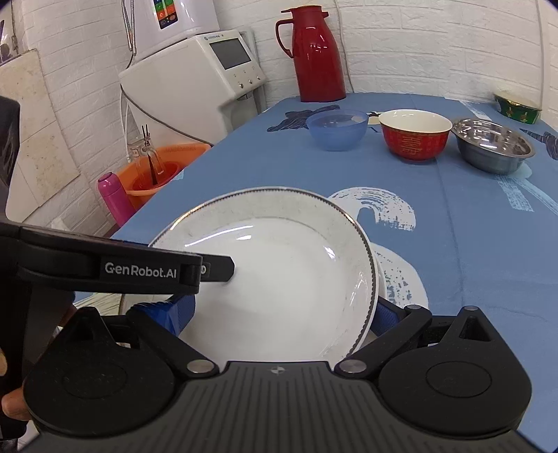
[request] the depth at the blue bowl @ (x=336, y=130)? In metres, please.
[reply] 0.348 metres, roughly.
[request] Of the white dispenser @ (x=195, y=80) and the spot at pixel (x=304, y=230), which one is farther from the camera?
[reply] That would be the white dispenser @ (x=195, y=80).
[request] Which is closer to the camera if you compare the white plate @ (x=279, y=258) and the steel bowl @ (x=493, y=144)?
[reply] The white plate.
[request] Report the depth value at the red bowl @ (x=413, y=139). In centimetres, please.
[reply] About 28.1 centimetres from the camera.
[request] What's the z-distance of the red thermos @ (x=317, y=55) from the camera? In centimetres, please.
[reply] The depth is 58.8 centimetres.
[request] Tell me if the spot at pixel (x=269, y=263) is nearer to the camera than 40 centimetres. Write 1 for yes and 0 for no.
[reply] 1
